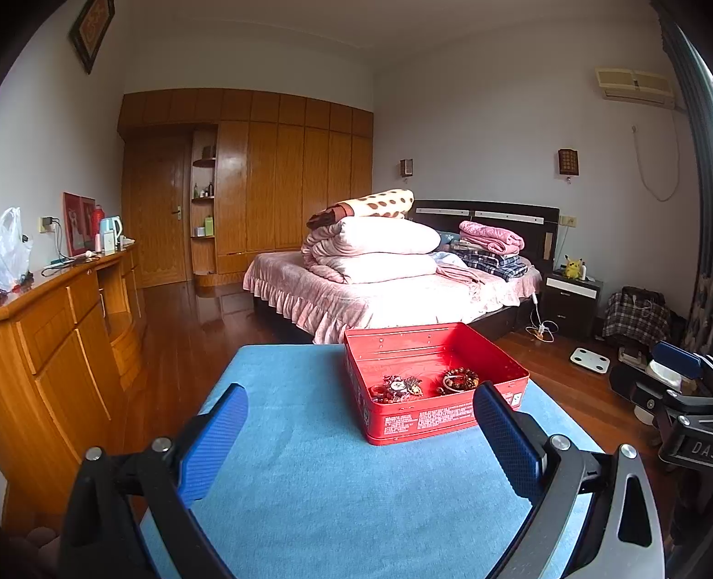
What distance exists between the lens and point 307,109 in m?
3.250

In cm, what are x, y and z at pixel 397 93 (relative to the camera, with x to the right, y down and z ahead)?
(57.6, -287.2, 335.5)

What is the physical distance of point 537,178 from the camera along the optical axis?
6.941ft

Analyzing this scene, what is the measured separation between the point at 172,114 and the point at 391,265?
320.8 cm

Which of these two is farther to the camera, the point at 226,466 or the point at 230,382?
the point at 230,382

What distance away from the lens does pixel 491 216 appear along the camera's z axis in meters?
2.570

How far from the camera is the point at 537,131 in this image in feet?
6.533

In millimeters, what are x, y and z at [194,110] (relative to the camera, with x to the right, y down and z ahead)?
(-1942, -2175, 2449)

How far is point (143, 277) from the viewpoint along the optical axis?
299.4 centimetres

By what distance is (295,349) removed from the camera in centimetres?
56.7

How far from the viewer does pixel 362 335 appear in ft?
1.691

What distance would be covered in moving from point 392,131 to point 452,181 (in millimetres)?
1347

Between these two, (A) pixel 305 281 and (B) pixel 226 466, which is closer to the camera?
(B) pixel 226 466

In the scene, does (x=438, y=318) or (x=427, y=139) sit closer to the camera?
(x=438, y=318)

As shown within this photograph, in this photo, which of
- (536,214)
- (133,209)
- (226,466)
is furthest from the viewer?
(133,209)

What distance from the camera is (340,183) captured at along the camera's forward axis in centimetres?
383.6

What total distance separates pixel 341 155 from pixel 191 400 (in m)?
3.641

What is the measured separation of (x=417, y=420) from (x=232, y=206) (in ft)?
11.141

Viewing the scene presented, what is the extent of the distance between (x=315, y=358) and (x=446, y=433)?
0.296 m

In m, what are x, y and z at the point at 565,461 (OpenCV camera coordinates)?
(0.058, 0.047, 0.050)

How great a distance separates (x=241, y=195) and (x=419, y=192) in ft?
7.286

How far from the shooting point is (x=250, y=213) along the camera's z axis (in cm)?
323.1

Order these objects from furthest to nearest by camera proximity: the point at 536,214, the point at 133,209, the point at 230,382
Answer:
the point at 133,209, the point at 536,214, the point at 230,382
